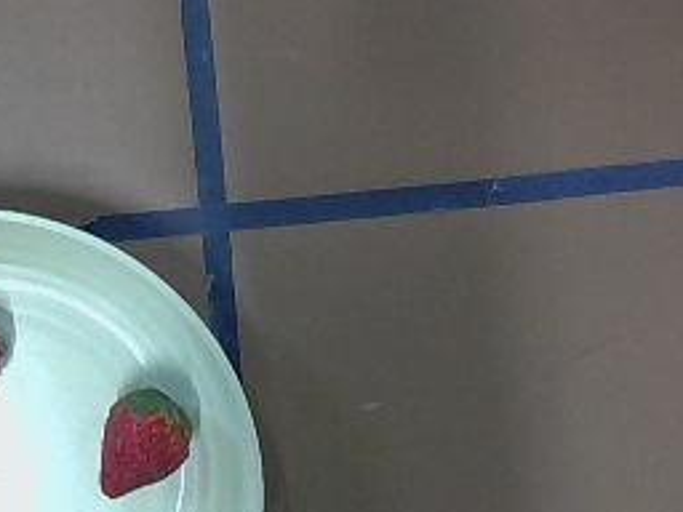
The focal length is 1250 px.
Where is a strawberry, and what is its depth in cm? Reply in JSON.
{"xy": [148, 430], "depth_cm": 41.9}
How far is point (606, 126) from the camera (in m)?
0.44
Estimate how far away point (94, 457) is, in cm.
44.8
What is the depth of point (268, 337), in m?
0.45
